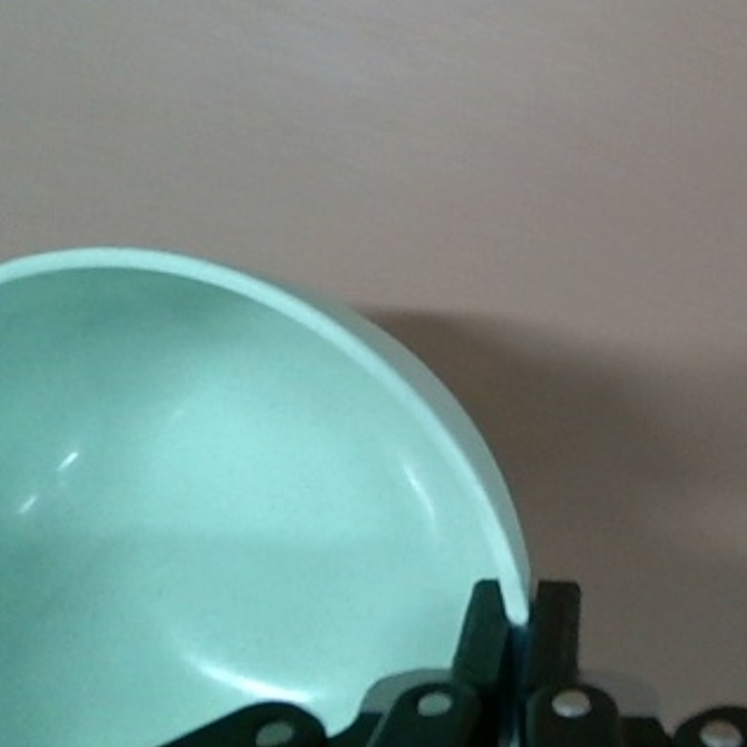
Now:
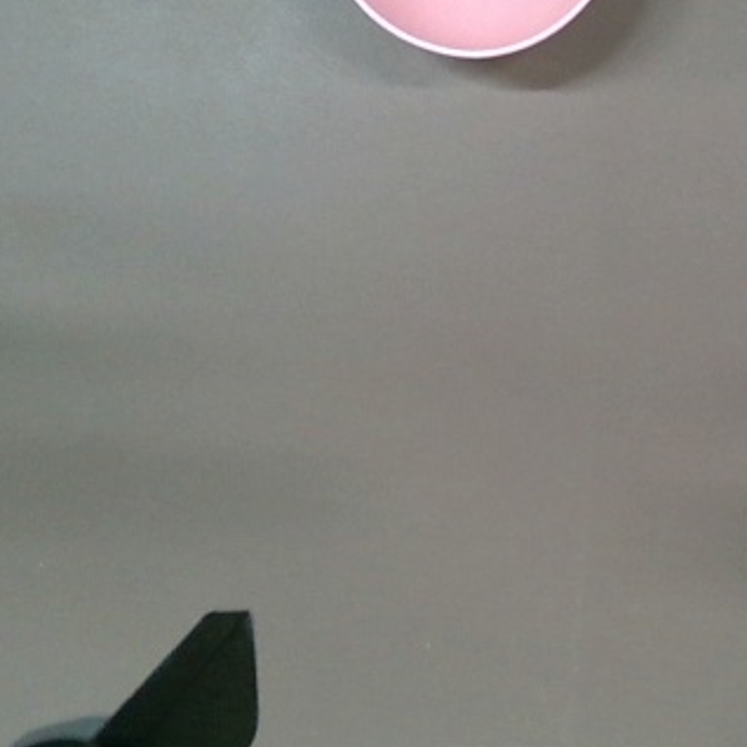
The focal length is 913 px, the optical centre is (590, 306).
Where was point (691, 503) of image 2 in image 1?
out of view
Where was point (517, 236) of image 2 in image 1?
out of view
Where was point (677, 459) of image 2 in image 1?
out of view
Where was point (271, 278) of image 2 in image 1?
[368, 298]
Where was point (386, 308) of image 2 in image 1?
[611, 376]
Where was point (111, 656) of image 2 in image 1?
out of view
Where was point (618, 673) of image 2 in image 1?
out of view
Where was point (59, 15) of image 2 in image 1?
out of view
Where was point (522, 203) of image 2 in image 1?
out of view
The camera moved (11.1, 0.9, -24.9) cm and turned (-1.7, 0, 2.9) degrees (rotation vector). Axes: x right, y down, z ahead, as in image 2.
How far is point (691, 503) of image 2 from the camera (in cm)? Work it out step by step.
Match in image 1: out of view, so can't triangulate
Depth ≈ 47.8 cm
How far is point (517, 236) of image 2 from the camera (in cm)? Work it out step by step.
Match in image 1: out of view, so can't triangulate
Depth ≈ 46.2 cm
